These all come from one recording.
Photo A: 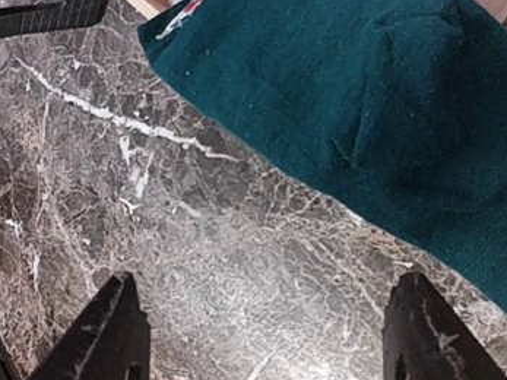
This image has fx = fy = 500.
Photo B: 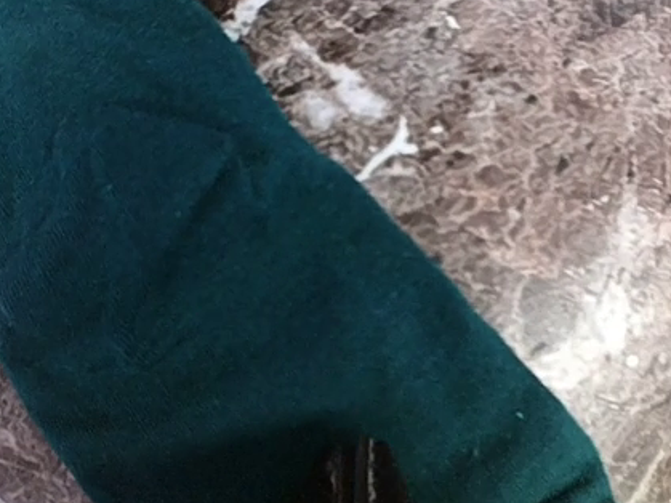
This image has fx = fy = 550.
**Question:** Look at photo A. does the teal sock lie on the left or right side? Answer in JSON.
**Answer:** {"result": "right"}

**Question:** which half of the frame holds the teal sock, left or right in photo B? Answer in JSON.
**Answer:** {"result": "left"}

